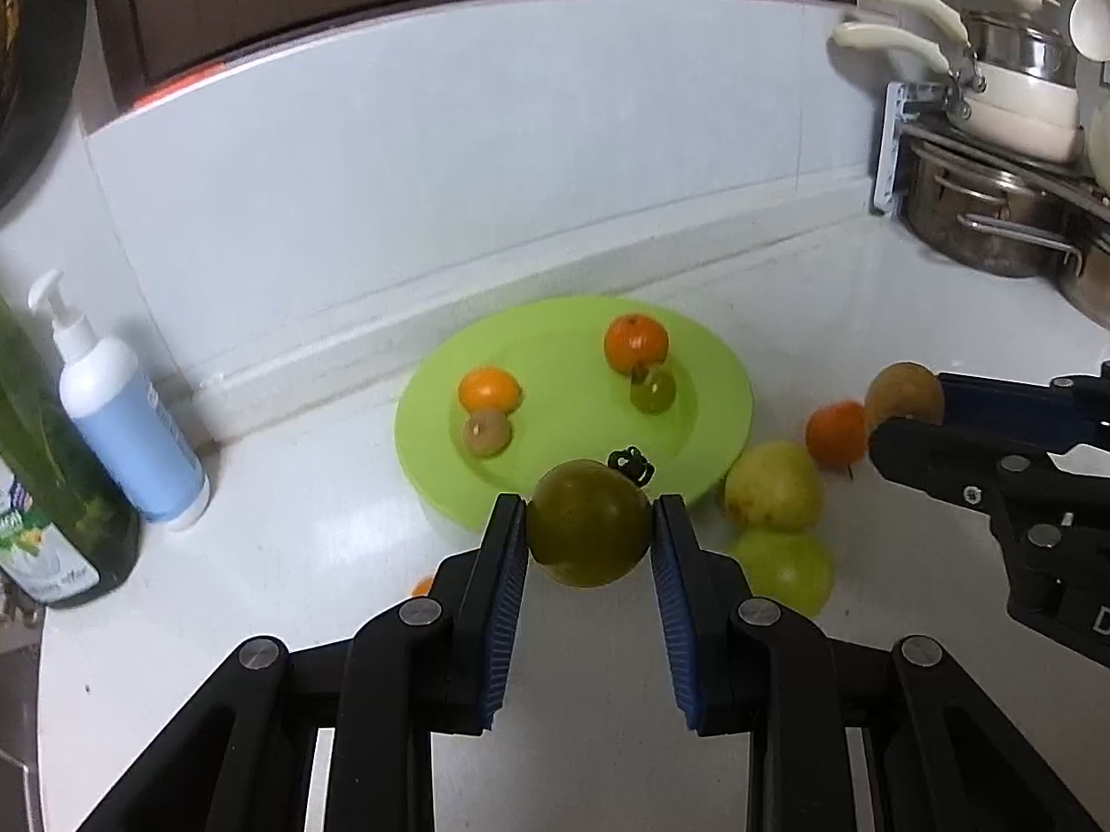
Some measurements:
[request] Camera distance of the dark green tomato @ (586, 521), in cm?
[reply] ~10.6cm
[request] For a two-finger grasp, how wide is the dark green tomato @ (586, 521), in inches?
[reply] ~1.0in
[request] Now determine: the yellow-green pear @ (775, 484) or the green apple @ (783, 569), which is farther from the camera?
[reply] the yellow-green pear
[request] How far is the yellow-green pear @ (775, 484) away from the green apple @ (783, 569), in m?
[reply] ~0.047m
